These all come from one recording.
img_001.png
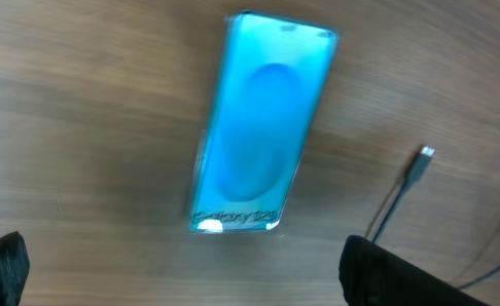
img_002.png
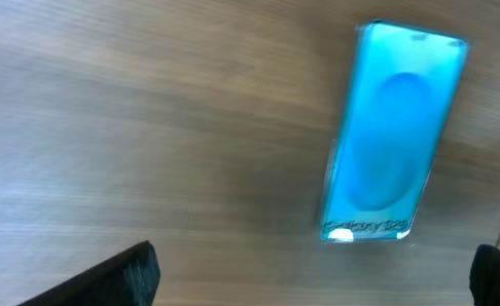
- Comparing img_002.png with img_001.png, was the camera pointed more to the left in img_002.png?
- yes
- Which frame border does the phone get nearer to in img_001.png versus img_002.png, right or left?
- left
